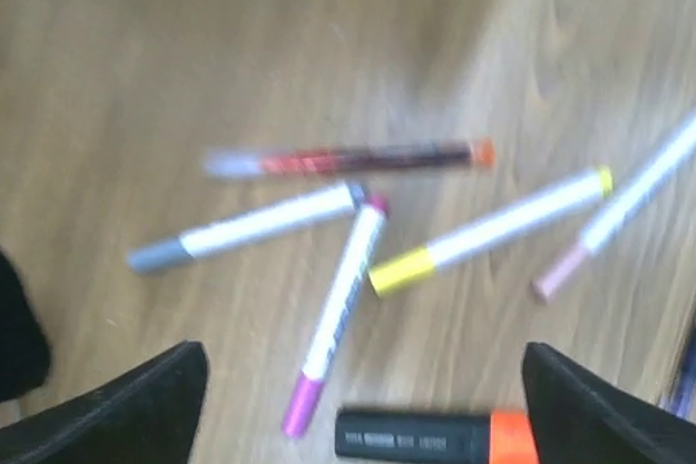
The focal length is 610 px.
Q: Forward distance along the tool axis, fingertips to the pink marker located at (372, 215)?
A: The remaining forward travel before the fingers are even with the pink marker located at (372, 215) is 12.8 cm.
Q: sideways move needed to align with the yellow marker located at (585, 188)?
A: Lining my fingers up with the yellow marker located at (585, 188) takes a sideways move of 9.9 cm right.
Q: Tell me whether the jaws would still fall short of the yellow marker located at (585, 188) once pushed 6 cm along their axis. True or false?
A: true
